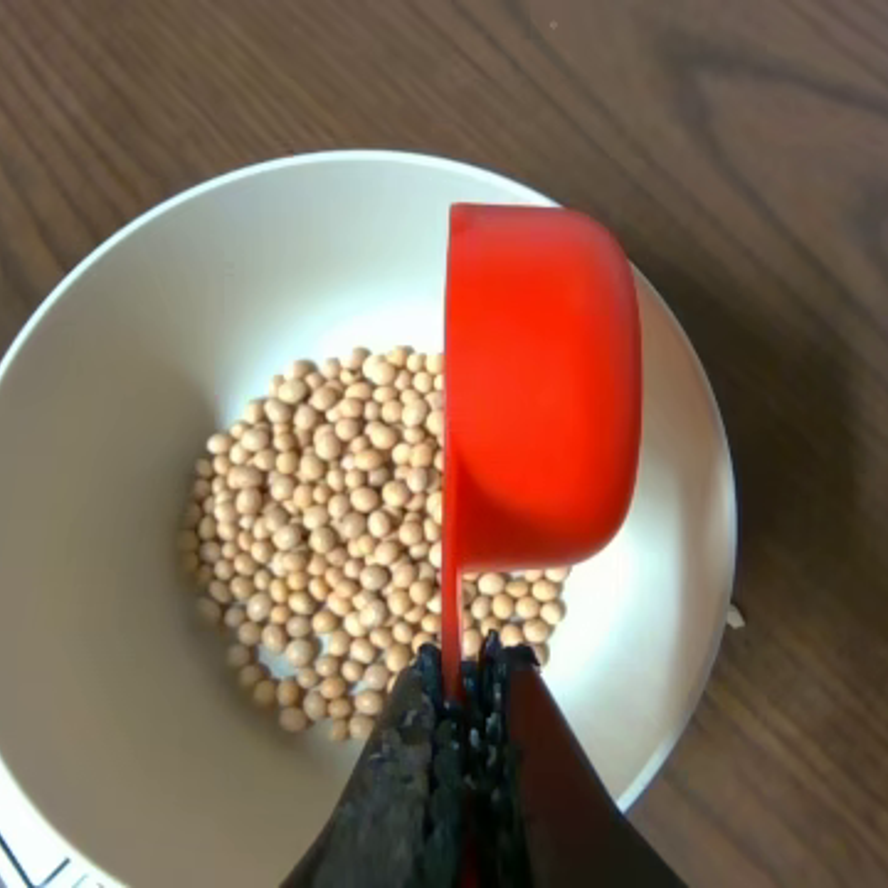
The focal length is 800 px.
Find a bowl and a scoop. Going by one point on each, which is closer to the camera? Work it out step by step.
Bowl: at (279, 270), depth ≈ 21.4 cm
Scoop: at (541, 297), depth ≈ 10.4 cm
Depths: 10.4 < 21.4
Answer: scoop
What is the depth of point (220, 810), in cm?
18.0
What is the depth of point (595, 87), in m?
0.308
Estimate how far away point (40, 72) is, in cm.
33.8
